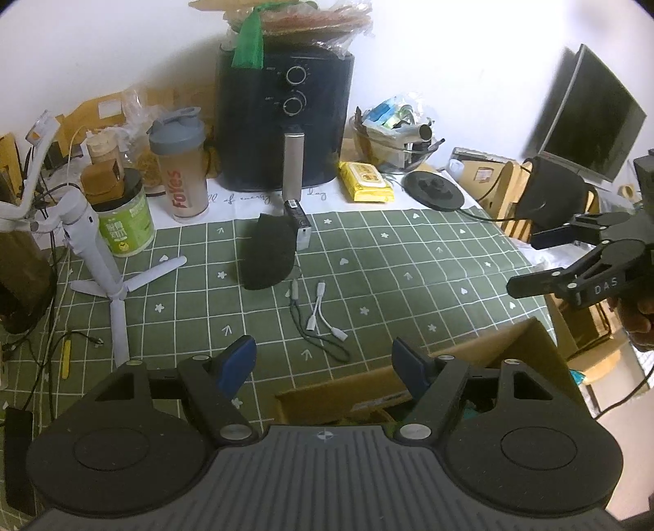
**Would you say the black soft pouch at (267, 255) is behind the point at (383, 137), depth-wise, from the camera's view?**
No

**need distance the shaker bottle at (179, 163) to the black air fryer at (285, 119)
In mm, please. Leave out the unit.**
190

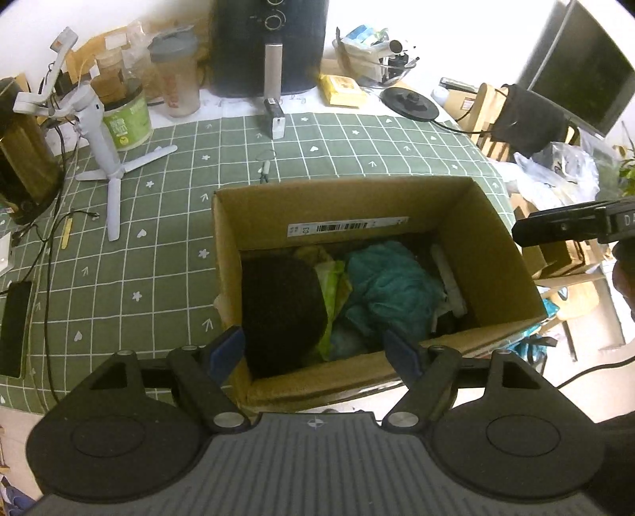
**Would you say the open brown cardboard box at (493, 238) is behind the point at (363, 111), depth-wise, from the camera's view?**
No

**need distance the open brown cardboard box at (493, 238) to the point at (363, 111)
In mm, please. Leave out the unit.**
473

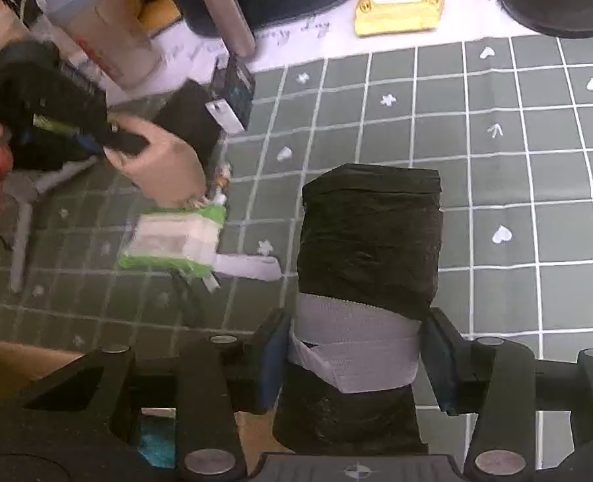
**Would you say the black roll at (371, 245) is behind the point at (104, 78), depth-wise, from the camera's view?**
No

**need distance the point at (557, 414) to the black roll at (371, 245)
In mm, please. Leave out the unit.**
226

